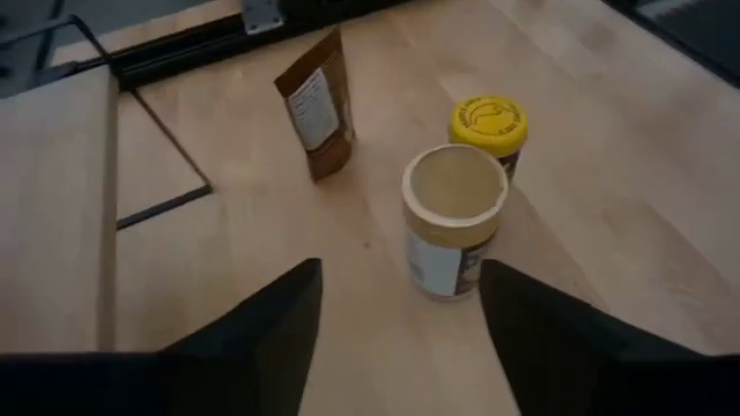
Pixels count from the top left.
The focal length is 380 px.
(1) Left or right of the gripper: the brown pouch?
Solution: left
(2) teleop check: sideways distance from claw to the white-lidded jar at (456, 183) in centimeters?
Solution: right 3.8 centimetres
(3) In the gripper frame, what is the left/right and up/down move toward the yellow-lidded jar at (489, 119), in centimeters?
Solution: right 6.3 centimetres / up 3.0 centimetres
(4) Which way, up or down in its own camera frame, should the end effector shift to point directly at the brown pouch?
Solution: up
